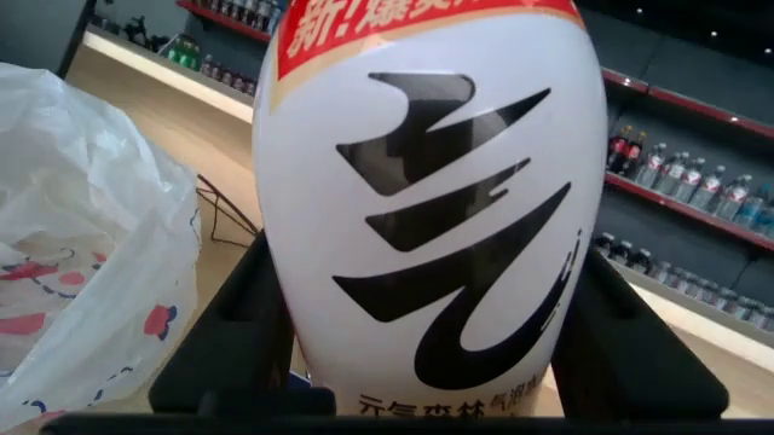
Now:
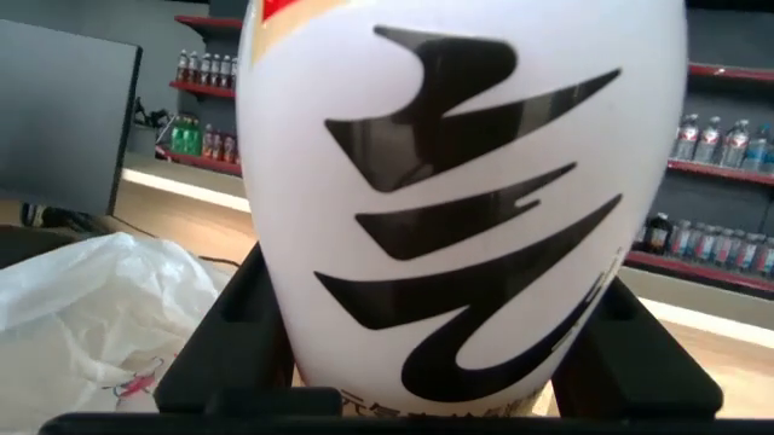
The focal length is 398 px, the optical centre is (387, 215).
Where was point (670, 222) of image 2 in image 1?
[651, 261]
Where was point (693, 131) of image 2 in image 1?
[696, 175]
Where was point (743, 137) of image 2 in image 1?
[742, 192]
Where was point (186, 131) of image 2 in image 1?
[184, 55]
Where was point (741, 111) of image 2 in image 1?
[744, 166]
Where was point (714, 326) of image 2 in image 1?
[736, 344]
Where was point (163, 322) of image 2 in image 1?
[91, 202]
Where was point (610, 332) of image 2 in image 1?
on the gripper
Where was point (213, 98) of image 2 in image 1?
[220, 28]
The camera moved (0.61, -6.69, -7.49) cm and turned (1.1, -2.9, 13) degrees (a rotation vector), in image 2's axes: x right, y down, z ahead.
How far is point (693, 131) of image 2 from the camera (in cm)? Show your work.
Same point in image 1: (696, 175)
Lens distortion: small
With the camera's turn undone = (696, 175) rotated by (-1.1, 2.9, -13) degrees = (711, 108)
Shift in y = 108 - 131 = -23 px
Pixels from centre = 108 - 215 = -107 px
Depth = (focal length * move down - pixels from centre * move ahead) / shift = (398 * (-6.69) - (-107) * (-7.49)) / (-23) = (-2662.62 - 801.43) / (-23) = -3464.05 / (-23) = 150.6 cm
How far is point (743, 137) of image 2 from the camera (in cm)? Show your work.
Same point in image 1: (742, 192)
Lens distortion: small
With the camera's turn undone = (742, 192) rotated by (-1.1, 2.9, -13) degrees = (764, 114)
Shift in y = 114 - 137 = -23 px
Pixels from centre = 114 - 215 = -101 px
Depth = (focal length * move down - pixels from centre * move ahead) / shift = (398 * (-6.69) - (-101) * (-7.49)) / (-23) = (-2662.62 - 756.49) / (-23) = -3419.11 / (-23) = 148.7 cm
